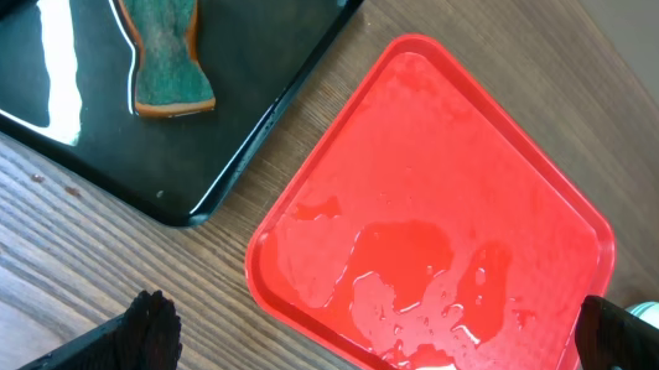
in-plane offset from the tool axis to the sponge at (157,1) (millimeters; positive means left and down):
151, -60
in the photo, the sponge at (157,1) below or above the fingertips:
above
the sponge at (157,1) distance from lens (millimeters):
275
